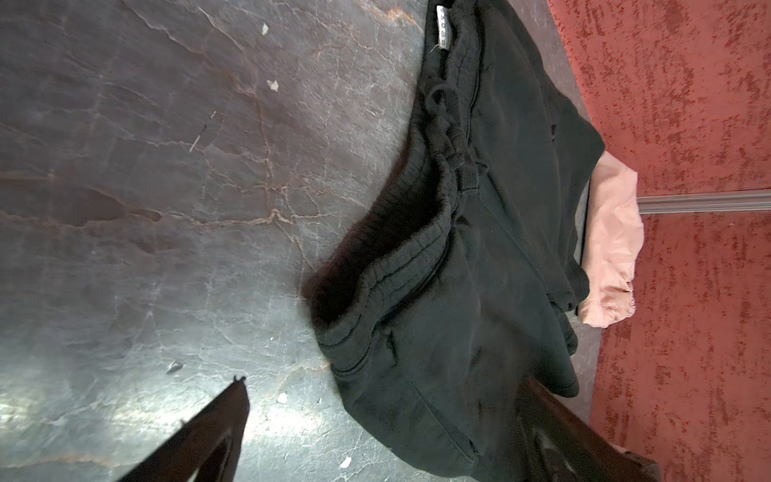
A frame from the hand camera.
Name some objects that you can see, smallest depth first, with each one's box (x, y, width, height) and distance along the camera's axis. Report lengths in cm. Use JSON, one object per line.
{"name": "black drawstring shorts", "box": [311, 0, 293, 481], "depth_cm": 22.4}
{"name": "light pink cloth", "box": [578, 151, 66, 177], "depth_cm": 59.6}

